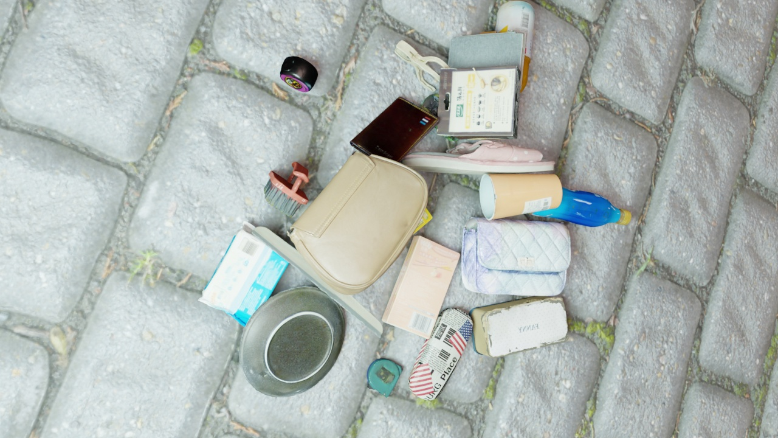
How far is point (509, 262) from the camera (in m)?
0.949
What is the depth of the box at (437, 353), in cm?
95.3
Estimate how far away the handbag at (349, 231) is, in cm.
81.1
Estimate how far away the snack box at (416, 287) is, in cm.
95.0
